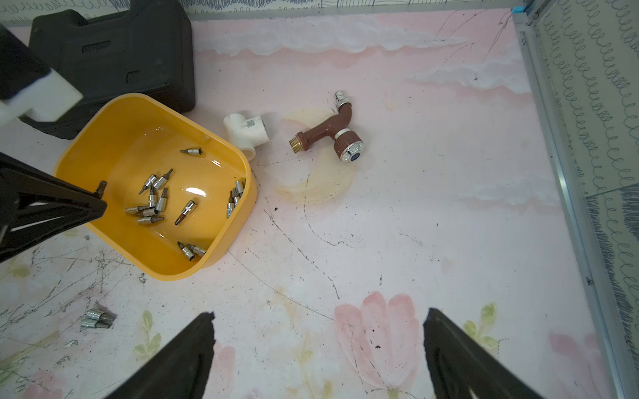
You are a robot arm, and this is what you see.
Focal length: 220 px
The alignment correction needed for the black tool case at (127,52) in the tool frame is 28.2 centimeters to the left and 11.7 centimeters up.
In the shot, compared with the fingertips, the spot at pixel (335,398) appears lower.
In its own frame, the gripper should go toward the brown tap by 2.2 centimeters to the right and 2.4 centimeters up.
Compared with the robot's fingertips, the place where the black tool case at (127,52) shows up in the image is higher.
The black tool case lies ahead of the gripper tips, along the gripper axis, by 31.6 centimeters.
